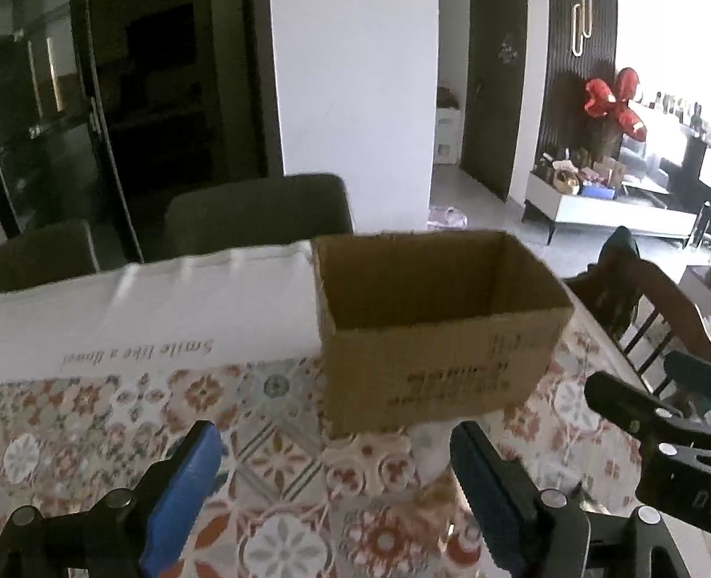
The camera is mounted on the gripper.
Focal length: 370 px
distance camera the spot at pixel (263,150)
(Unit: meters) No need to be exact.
The spot at pixel (263,150) sits about 1.29 meters away.
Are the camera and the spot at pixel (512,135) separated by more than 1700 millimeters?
yes
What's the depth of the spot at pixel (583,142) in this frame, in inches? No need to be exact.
The camera is 85 inches from the spot at pixel (583,142).
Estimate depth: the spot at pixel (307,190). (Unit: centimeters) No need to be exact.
Approximately 69 centimeters.
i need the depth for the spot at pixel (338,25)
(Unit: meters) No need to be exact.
Roughly 1.04 meters.
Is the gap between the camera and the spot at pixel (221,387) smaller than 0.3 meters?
no
